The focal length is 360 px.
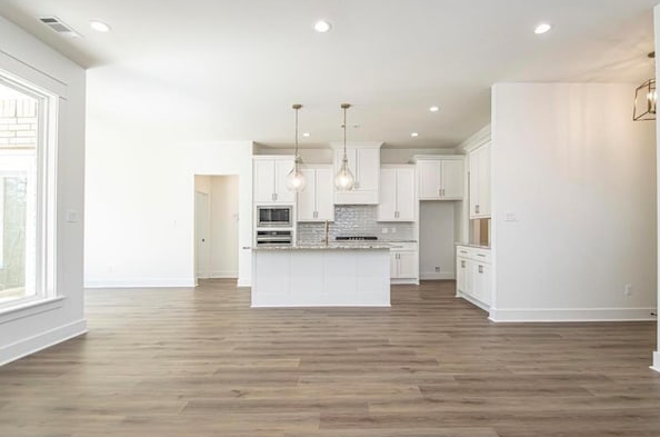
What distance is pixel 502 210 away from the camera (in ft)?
14.1

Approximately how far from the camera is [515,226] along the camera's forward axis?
14.0 ft

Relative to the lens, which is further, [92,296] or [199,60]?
[92,296]

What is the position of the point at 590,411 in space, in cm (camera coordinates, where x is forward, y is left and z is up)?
(208, -157, -116)

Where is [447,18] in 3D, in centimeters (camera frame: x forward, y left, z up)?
(299, -99, 168)

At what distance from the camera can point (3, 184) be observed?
10.9 feet

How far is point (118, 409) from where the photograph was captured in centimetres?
218

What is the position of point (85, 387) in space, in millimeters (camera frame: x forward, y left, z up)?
(2507, 1712, -1183)

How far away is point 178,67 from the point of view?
157 inches

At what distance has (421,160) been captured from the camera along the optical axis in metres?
7.35

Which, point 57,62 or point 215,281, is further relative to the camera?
point 215,281

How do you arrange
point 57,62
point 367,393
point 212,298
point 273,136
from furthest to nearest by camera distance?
point 273,136, point 212,298, point 57,62, point 367,393

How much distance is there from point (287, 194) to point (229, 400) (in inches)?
204

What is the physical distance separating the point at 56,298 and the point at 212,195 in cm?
499

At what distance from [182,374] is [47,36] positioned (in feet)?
10.8

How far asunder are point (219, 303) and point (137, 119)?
334cm

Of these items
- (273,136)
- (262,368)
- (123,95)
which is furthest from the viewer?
(273,136)

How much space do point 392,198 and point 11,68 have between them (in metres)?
5.96

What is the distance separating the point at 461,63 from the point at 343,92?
4.95 feet

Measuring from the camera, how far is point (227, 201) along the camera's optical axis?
8392 millimetres

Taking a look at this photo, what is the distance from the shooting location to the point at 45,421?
2060mm

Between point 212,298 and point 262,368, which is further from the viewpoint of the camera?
point 212,298

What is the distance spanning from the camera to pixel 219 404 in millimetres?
2236
